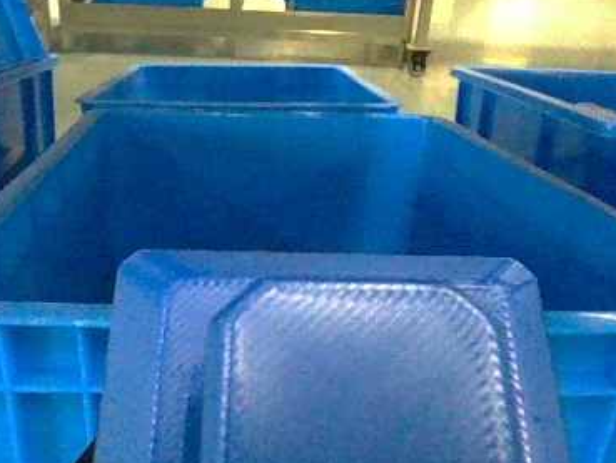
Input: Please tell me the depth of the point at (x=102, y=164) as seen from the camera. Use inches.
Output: Roughly 22.2 inches from the viewpoint.
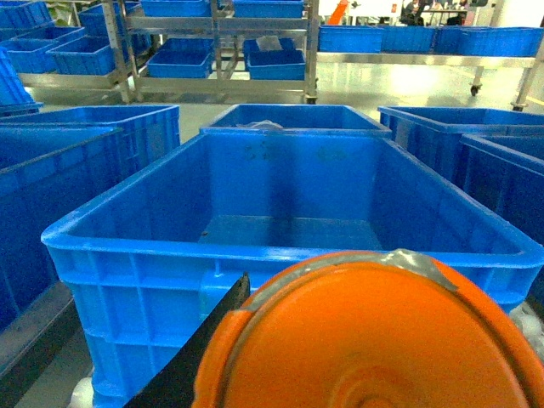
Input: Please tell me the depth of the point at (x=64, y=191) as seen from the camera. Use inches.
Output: Roughly 18.0 inches from the viewpoint.
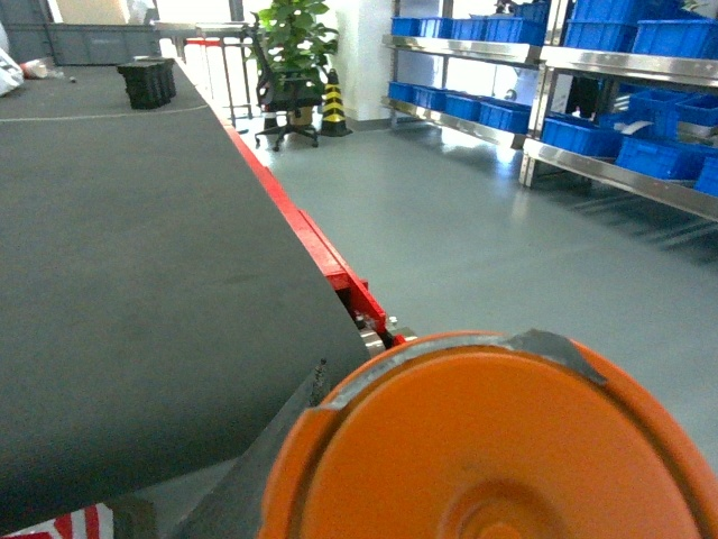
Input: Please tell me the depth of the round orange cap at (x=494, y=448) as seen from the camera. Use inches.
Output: Roughly 3.2 inches from the viewpoint.
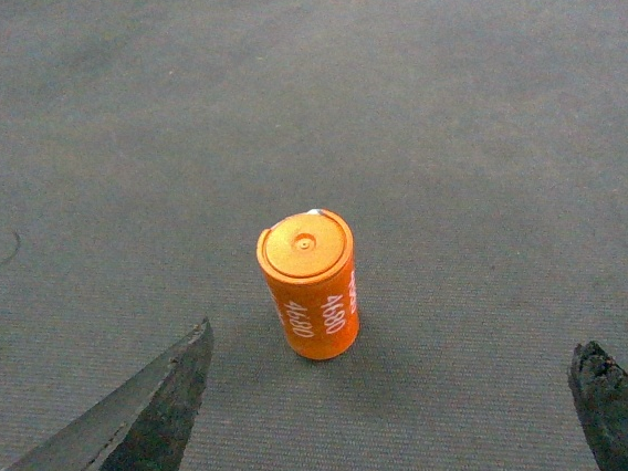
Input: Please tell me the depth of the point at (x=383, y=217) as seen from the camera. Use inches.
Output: Roughly 13.2 inches from the viewpoint.
